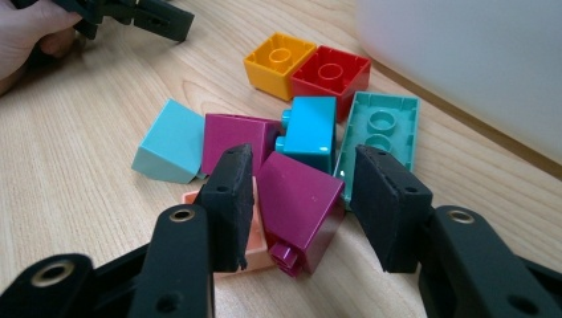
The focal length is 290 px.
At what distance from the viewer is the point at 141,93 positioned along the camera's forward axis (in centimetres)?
20.4

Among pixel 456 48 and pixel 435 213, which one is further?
pixel 456 48

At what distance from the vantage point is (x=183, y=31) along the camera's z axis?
0.225 m

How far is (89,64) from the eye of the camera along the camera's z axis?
0.240 metres

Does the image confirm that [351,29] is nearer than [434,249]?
No

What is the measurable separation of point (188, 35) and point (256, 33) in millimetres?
61

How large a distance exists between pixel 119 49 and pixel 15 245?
0.170 metres

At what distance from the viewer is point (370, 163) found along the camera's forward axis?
0.086 m

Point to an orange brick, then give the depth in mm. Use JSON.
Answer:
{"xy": [279, 62], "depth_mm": 164}

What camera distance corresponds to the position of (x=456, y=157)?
0.135 meters

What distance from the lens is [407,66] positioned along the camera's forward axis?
0.151 meters

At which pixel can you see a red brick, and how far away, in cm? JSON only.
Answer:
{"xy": [330, 73], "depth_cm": 15.7}

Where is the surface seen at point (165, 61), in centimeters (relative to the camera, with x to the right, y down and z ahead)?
(-8.9, -7.5, 22.3)

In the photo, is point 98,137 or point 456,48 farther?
point 98,137

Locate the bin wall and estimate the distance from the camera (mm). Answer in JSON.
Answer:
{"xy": [465, 60], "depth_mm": 121}

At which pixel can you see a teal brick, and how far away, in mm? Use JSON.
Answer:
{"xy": [381, 129], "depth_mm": 137}

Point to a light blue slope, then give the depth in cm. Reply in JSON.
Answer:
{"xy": [171, 141], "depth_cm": 13.8}

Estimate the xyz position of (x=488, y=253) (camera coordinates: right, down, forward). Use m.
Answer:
(0.041, 0.019, 0.056)

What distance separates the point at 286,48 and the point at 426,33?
0.079 meters

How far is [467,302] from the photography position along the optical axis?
0.050 metres

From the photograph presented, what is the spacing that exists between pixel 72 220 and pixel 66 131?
7.5cm

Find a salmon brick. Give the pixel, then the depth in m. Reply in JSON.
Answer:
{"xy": [256, 247], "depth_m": 0.097}

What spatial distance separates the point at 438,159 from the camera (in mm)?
136
